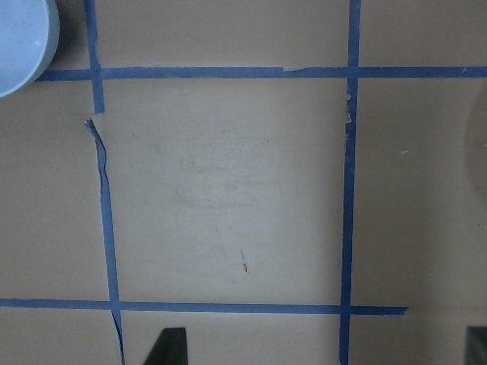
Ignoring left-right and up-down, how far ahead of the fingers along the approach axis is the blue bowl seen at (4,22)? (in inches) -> 10.7 in
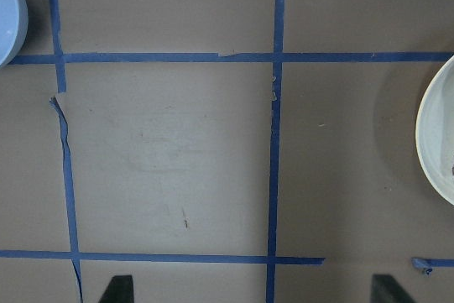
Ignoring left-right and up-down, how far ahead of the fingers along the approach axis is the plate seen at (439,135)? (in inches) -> 10.6 in
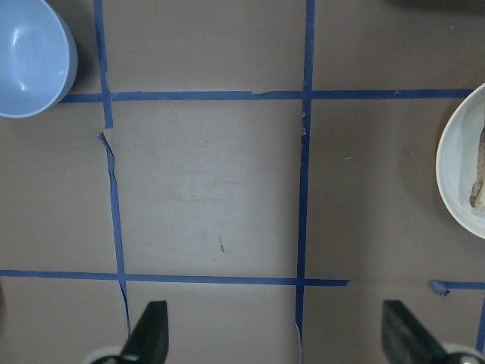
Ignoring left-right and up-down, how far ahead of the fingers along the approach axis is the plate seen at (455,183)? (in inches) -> 10.2 in
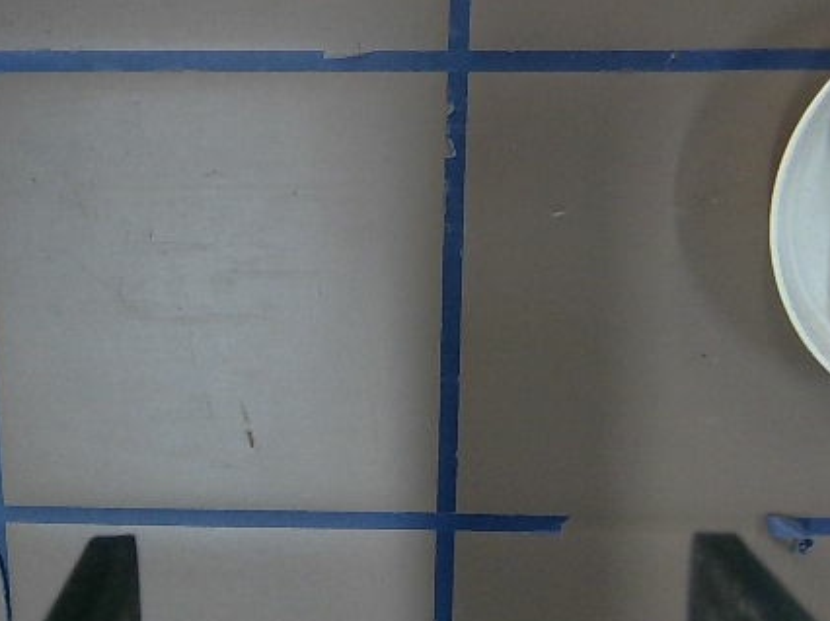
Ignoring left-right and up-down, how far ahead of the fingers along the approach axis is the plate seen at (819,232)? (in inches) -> 11.0 in
